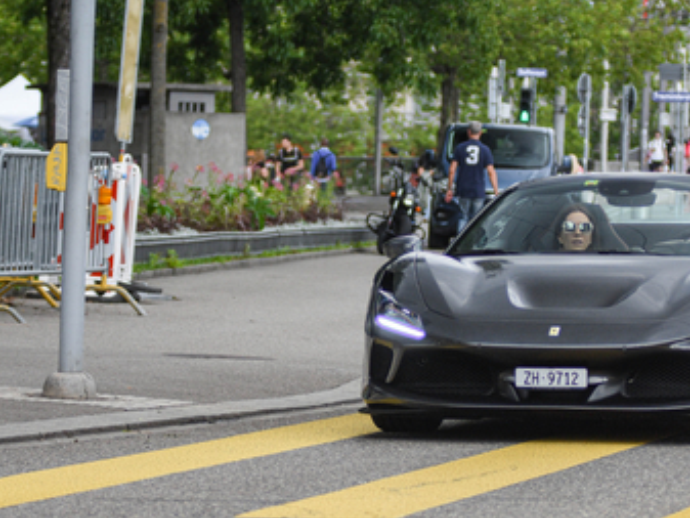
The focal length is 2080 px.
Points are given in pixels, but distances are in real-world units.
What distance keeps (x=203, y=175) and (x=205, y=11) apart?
28.2 ft

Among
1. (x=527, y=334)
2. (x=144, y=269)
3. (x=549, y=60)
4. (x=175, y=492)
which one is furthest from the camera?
(x=549, y=60)

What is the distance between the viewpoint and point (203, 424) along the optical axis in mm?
10459

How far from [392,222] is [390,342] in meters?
21.9

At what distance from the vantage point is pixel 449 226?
29918 millimetres

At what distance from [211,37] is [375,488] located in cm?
3862

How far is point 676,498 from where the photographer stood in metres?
7.58

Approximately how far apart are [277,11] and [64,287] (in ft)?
106

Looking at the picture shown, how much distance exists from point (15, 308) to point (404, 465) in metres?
9.29

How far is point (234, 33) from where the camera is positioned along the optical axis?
41828mm

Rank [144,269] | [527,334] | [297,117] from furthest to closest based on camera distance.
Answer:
[297,117], [144,269], [527,334]

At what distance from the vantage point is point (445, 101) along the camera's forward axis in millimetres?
52138

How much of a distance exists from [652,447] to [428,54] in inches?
1329

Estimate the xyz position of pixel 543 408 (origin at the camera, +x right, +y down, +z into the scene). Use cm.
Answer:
(88, 66, 920)

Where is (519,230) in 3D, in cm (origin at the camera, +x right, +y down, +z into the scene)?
(88, -14, 1045)

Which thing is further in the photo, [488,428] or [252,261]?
[252,261]

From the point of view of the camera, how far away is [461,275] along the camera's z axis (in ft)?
32.1

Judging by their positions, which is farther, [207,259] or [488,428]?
[207,259]

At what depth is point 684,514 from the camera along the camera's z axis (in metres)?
7.13

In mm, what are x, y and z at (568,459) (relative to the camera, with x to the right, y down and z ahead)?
(953, 857, 8841)

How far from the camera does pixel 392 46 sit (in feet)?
127

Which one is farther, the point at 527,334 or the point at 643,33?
the point at 643,33

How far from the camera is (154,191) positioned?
26.2 m
